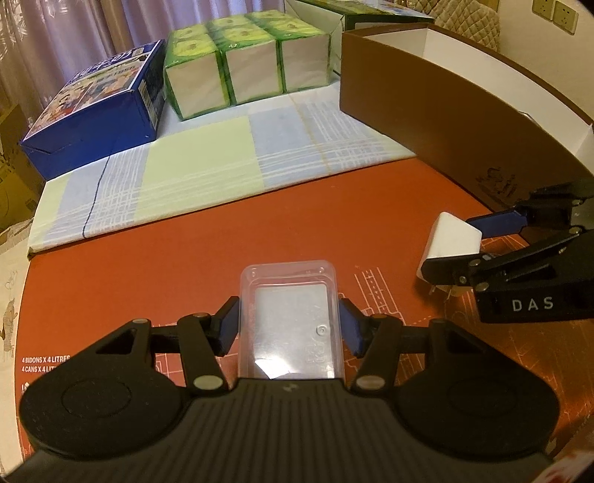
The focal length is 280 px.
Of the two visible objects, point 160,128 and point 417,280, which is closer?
point 417,280

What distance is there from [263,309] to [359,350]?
57mm

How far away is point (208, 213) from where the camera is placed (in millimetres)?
270

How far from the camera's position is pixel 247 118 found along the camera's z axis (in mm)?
354

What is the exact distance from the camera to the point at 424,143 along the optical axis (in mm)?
280

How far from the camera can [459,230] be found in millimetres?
182

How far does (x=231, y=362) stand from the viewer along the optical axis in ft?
0.598

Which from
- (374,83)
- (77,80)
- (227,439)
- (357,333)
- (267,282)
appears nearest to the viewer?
(227,439)

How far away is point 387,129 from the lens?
0.311 meters

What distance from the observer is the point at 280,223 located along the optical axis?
0.259 m

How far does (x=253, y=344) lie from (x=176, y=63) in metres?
0.352

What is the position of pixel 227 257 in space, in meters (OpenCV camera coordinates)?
(-0.056, 0.018, 0.240)

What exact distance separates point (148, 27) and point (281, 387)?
1.477 meters

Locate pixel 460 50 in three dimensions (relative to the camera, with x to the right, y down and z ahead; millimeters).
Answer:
(289, -319, 326)

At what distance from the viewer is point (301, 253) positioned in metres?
0.238

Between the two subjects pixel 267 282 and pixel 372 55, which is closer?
pixel 267 282

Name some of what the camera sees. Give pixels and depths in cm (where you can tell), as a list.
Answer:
- plaid cloth (208, 163): 30.7 cm
- blue box (100, 111): 27.6 cm
- clear plastic case (291, 319)
- adapter (450, 243): 17.6 cm

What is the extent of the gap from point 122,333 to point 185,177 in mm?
250
